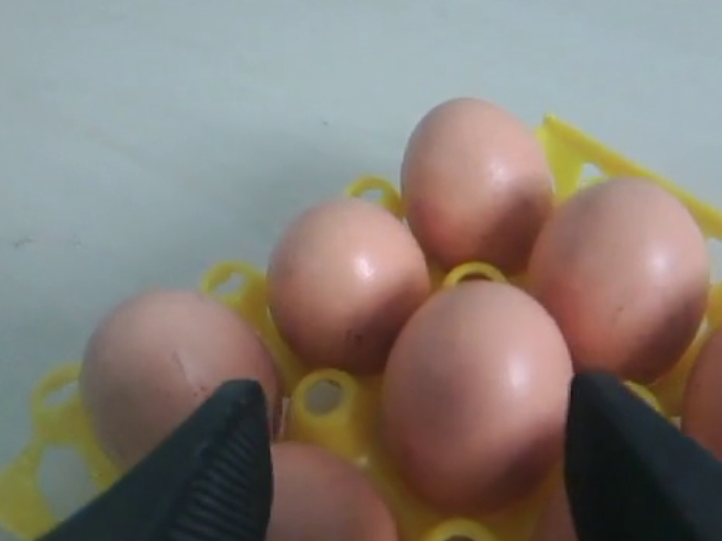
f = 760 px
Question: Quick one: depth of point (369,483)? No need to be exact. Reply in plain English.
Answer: Maybe 16 centimetres.

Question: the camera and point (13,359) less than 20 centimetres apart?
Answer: No

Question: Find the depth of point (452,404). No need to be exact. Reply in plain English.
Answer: I'd estimate 15 centimetres.

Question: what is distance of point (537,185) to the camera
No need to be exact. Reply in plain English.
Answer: Roughly 20 centimetres.

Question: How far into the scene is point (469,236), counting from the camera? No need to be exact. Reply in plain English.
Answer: Its depth is about 20 centimetres.

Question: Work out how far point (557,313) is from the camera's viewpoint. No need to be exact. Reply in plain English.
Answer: The depth is 18 centimetres.

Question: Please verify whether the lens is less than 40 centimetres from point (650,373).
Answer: Yes

